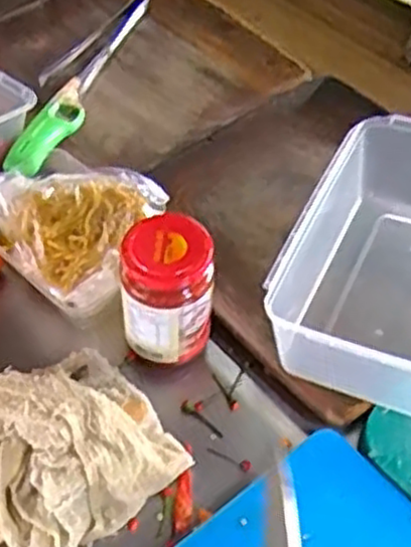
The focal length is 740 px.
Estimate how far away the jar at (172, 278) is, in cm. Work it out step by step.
Endpoints: (169, 211), (168, 364)
Actual span ≈ 11.9 cm
Span in pixels = √((169 − 168)² + (364 − 211)²) = 153 px
Depth = focal length × actual span / span in pixels = 740 × 11.9 / 153 = 57.6 cm
